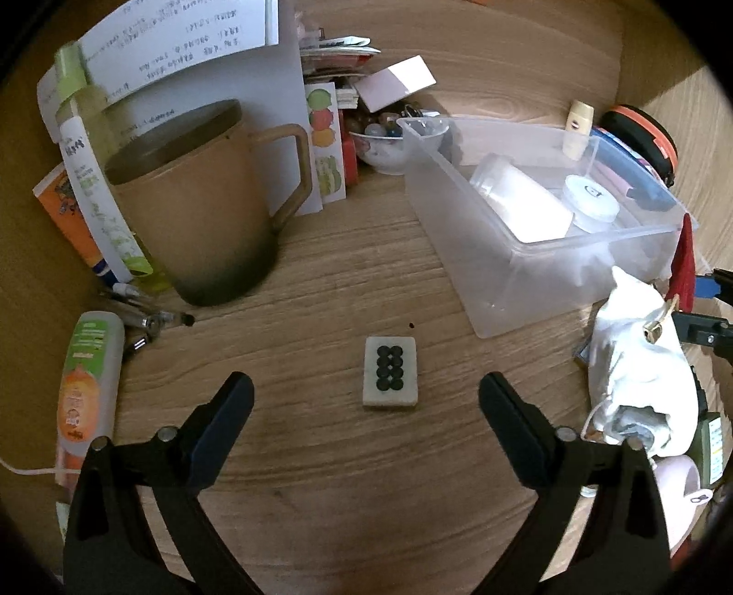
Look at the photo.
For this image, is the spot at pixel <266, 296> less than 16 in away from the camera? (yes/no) yes
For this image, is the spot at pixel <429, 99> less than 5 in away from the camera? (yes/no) no
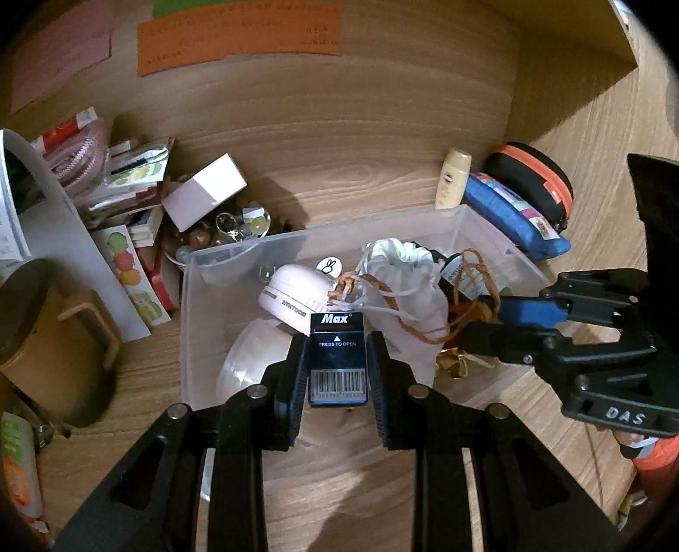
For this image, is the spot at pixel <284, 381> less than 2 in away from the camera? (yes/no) no
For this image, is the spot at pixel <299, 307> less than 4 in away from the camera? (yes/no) no
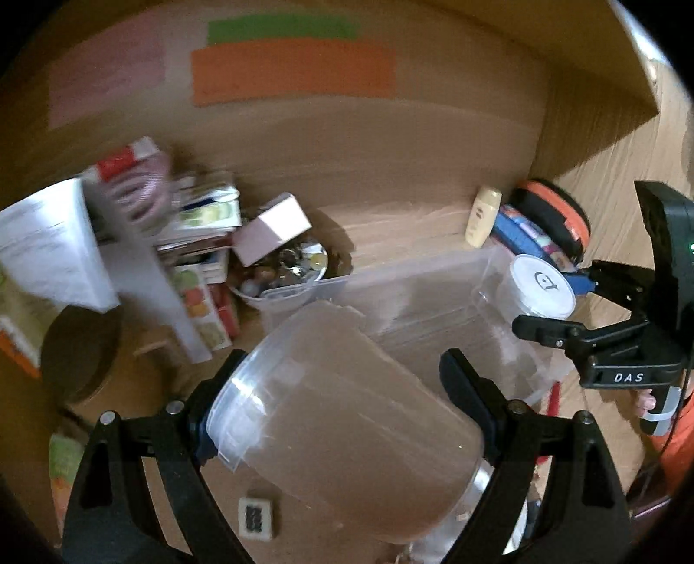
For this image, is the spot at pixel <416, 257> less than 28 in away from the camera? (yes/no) yes
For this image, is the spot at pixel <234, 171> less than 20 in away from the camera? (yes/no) yes
